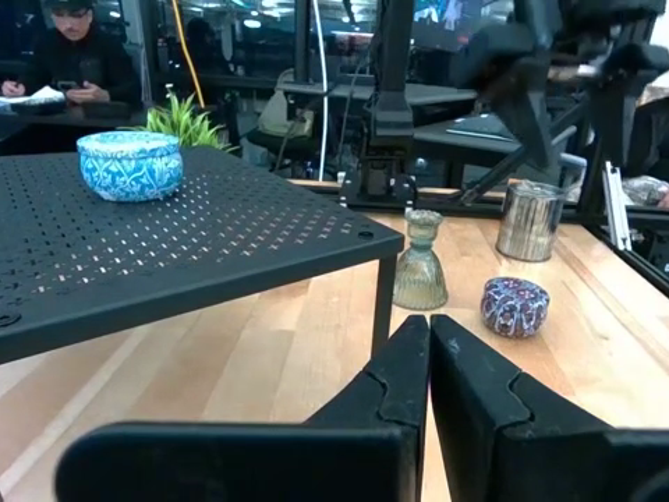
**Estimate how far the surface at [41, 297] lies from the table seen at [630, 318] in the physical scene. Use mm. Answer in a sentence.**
The real-world distance between the table seen at [630, 318] and the surface at [41, 297] is approximately 502 mm.

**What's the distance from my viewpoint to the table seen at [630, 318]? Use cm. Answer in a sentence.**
Relative to the camera, the table seen at [630, 318] sits at a depth of 44 cm.

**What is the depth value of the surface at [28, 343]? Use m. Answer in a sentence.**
In this image, the depth of the surface at [28, 343] is roughly 0.18 m.

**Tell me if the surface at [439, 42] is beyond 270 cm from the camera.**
no

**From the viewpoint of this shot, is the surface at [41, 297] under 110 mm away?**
no

